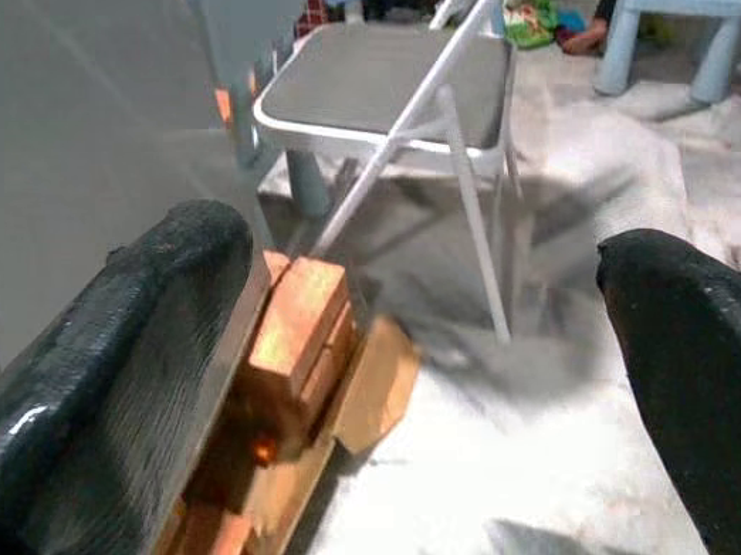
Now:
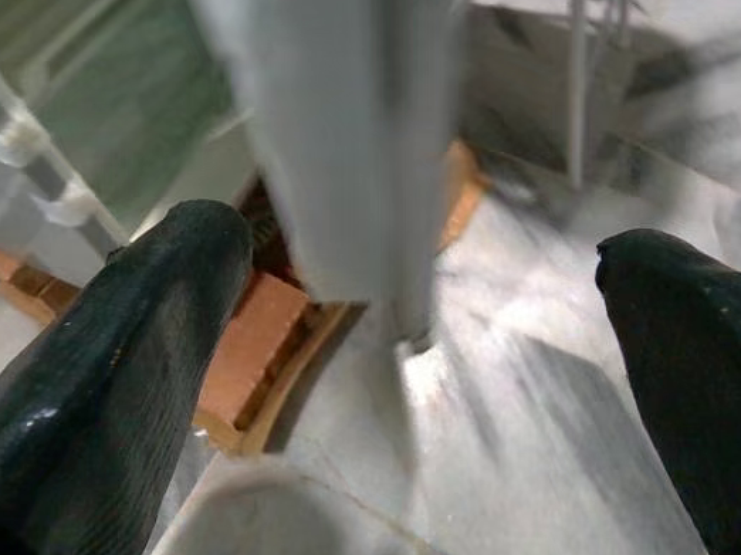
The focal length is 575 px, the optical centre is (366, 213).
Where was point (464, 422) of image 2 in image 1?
out of view
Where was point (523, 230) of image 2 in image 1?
[466, 398]
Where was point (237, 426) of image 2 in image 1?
out of view
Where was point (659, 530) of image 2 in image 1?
out of view
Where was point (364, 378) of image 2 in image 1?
out of view
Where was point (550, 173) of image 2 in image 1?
[479, 332]
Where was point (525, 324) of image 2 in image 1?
[489, 505]
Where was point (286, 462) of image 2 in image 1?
out of view
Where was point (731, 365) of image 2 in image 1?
on the gripper
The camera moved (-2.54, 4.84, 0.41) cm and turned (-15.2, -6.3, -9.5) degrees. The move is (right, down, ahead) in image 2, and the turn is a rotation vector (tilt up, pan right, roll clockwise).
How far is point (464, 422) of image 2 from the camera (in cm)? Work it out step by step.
In image 1: out of view, so can't triangulate
Depth ≈ 76.2 cm
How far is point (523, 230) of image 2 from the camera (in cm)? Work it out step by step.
In image 1: (466, 398)
Lens distortion: small
With the camera's turn undone = (466, 398) rotated by (15.2, 6.3, 9.5) degrees = (507, 261)
Parallax in y = 261 - 230 = 31 px
Pixels from centre = 261 - 213 = 48 px
Depth = (focal length · move down - pixels from centre · move ahead) / parallax = (575 · 4.84 - 48 · 0.41) / 31 = (2783 - 19.68) / 31 = 2763.32 / 31 = 89.1 cm
